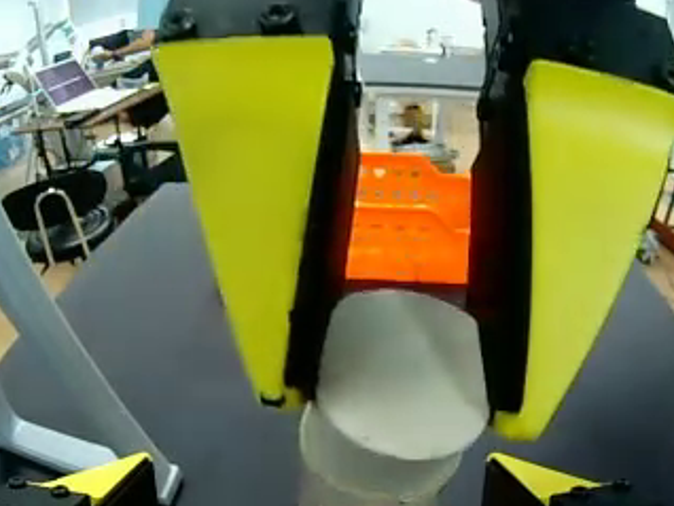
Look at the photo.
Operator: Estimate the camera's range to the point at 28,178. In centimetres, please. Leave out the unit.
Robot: 301
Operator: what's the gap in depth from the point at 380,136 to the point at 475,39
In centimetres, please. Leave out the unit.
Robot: 285
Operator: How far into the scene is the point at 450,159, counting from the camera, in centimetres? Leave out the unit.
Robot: 226
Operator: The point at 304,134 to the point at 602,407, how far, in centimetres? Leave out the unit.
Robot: 34
